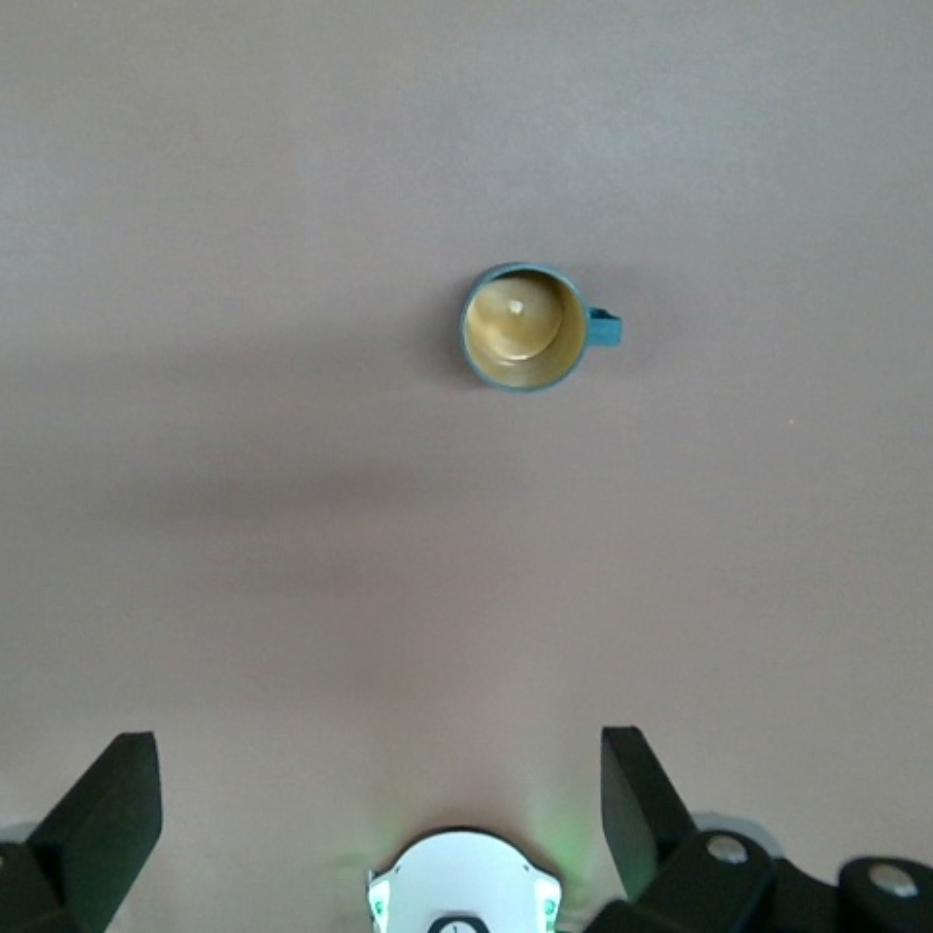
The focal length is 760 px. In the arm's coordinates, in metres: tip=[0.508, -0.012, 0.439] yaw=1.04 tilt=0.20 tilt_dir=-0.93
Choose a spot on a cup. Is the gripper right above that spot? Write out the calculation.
Cup: at (525, 327)
Where the gripper would land: (454, 378)
Offset right in the image: about 0.053 m
Offset up in the image: about 0.039 m
Image right, in the arm's axes = (cos(yaw), sin(yaw)) = (cos(1.04), sin(1.04)) = (0.506, 0.862)
Image up, in the arm's axes = (-sin(yaw), cos(yaw)) = (-0.862, 0.506)
Move = offset right * image right + offset up * image up = 0.053 * (0.506, 0.862) + 0.039 * (-0.862, 0.506) = (-0.007, 0.065) m
Goal = tip + move = (0.508, -0.012) + (-0.007, 0.065) = (0.501, 0.053) m
Length of the move = sqrt((-0.007)^2 + 0.065^2) = 0.065 m
Lined up (within 0.02 m)? 0.065 >= 0.02, so no
